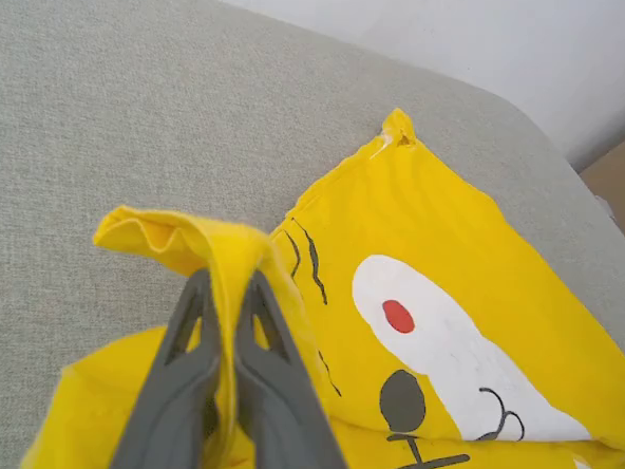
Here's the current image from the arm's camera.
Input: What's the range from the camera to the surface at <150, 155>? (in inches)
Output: 11.1
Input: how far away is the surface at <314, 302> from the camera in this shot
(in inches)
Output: 10.9
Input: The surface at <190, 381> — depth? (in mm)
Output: 73
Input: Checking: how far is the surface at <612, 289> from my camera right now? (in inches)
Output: 20.4
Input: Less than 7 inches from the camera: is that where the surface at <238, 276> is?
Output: yes
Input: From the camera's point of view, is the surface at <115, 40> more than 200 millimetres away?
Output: yes
